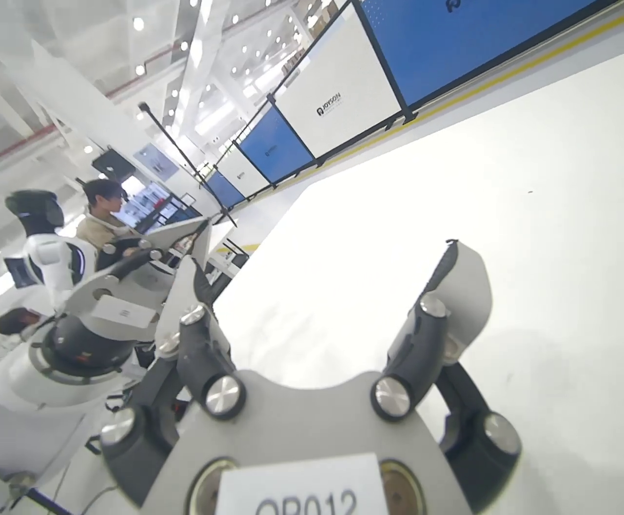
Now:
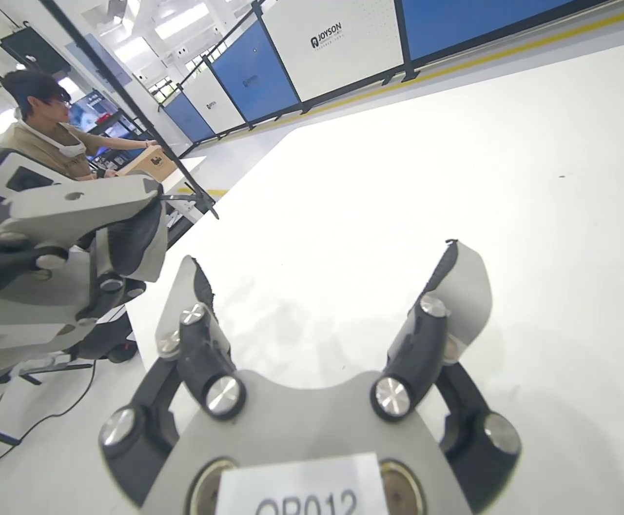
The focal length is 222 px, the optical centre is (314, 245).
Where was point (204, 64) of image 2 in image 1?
[234, 146]
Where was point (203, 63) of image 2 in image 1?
[232, 145]
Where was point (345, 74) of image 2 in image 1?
[350, 129]
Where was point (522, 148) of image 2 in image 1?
[490, 174]
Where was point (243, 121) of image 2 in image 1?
[267, 183]
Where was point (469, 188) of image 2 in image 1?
[450, 213]
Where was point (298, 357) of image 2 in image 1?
[325, 374]
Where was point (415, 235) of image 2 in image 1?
[411, 258]
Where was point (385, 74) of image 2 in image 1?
[386, 121]
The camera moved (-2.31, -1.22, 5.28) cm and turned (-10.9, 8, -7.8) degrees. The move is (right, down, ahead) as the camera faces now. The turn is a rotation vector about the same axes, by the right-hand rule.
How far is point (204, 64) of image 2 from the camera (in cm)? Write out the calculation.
Same point in image 1: (234, 146)
Lens distortion: small
With the camera's turn undone = (234, 146) rotated by (10.9, -8, 7.8) degrees = (205, 66)
Parallax in y = 66 - 64 = 2 px, too small to triangulate
Depth ≈ 319.1 cm
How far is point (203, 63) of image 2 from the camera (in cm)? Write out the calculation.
Same point in image 1: (232, 145)
Lens distortion: small
With the camera's turn undone = (232, 145) rotated by (10.9, -8, 7.8) degrees = (202, 64)
Parallax in x = 202 - 203 = -1 px, too small to triangulate
Depth ≈ 320.1 cm
